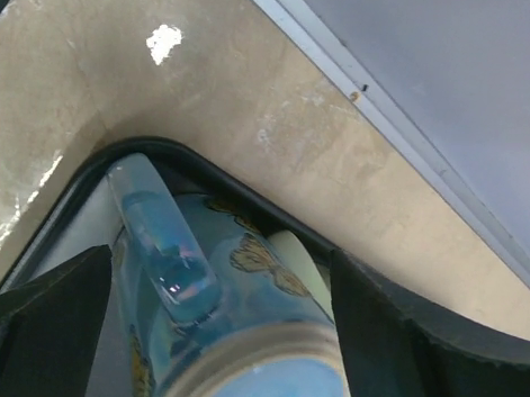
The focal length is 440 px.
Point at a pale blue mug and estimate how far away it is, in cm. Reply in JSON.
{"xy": [239, 376], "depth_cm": 13.7}
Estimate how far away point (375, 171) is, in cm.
27.9
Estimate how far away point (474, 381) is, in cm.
6.3
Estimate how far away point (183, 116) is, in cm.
22.0
